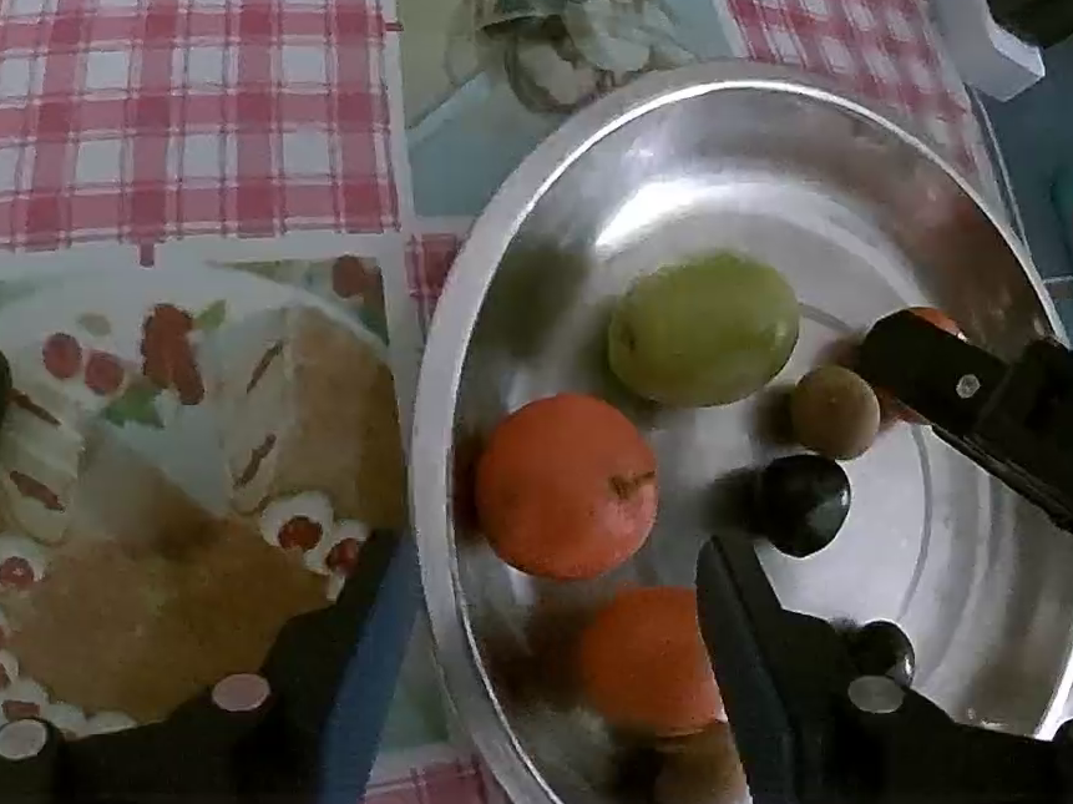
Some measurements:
> Across, is the green fruit at (705, 330) bigger than 0.02 metres? Reply YES or NO.
YES
> Along the viewing direction, how far away is the green fruit at (705, 330) in metres?
0.172 metres
> How far into the scene is the steel bowl, counting from the camera in metres?
0.221 metres
